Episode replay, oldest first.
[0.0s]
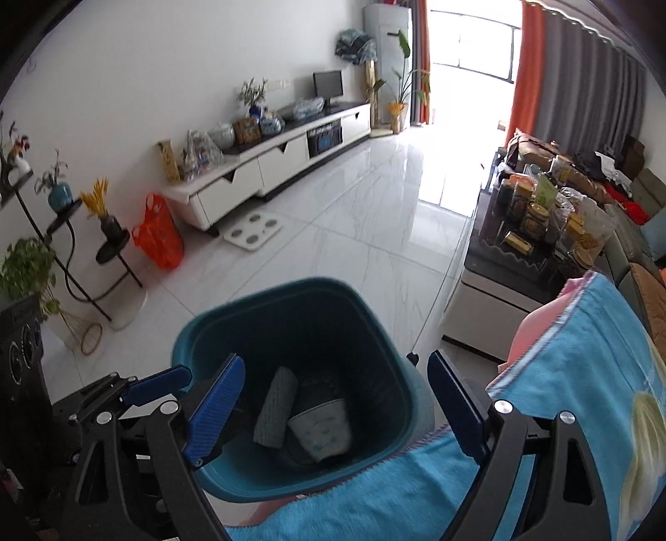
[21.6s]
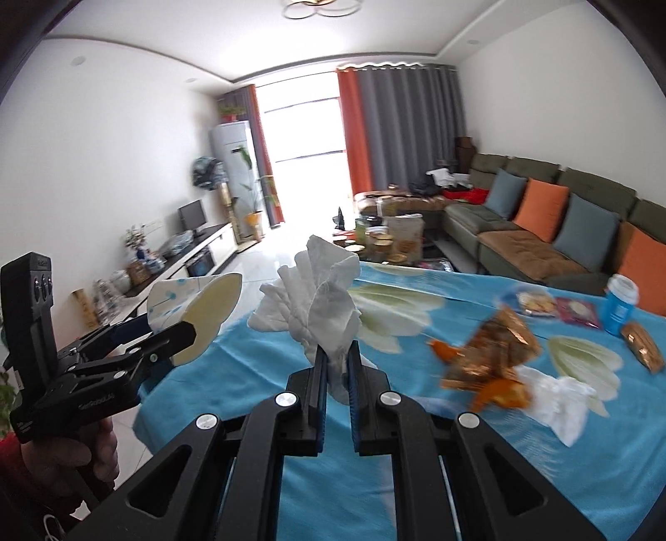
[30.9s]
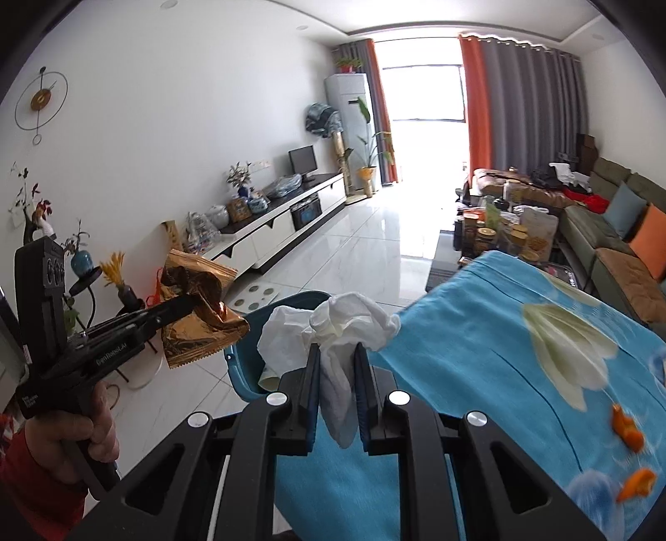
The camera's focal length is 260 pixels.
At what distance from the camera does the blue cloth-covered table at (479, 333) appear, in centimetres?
24.7
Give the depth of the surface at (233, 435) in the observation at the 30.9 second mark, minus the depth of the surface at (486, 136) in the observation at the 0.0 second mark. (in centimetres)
-247.7
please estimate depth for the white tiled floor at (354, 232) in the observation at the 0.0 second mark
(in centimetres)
136.9
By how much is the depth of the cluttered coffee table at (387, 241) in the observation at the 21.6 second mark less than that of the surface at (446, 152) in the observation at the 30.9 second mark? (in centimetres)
198.2
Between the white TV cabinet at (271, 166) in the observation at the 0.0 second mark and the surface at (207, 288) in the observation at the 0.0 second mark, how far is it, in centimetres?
90.1
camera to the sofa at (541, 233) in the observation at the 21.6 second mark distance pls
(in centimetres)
123.6
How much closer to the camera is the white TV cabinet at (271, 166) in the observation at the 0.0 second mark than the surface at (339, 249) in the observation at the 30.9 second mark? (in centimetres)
57.0
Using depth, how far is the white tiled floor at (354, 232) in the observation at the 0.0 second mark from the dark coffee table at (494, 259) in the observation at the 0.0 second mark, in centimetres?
84.4
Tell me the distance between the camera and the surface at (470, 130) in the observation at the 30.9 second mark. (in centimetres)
249.4
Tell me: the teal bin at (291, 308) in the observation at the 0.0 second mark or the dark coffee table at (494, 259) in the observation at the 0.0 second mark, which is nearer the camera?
teal bin
